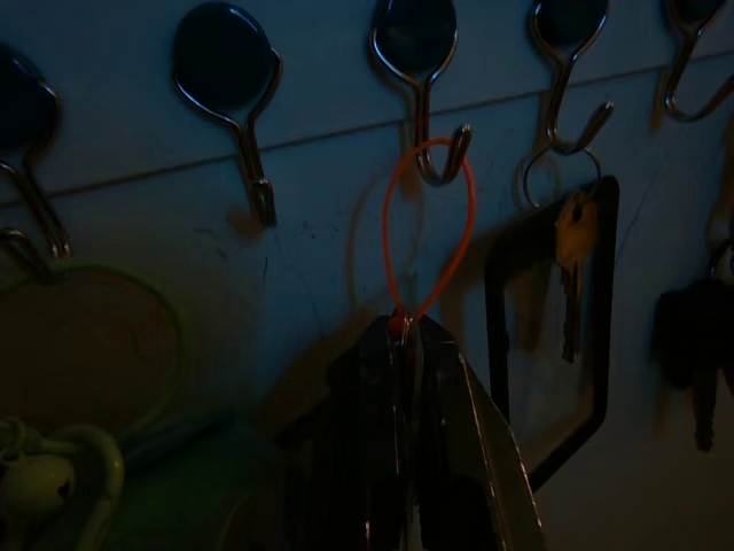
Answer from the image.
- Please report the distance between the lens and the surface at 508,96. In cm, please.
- Looks like 11.9 centimetres.
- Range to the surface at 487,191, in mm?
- 129 millimetres.
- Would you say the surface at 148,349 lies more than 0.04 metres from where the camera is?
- yes
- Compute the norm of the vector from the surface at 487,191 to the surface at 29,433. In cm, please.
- Estimated: 12.1 centimetres.
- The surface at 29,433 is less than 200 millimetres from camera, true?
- yes
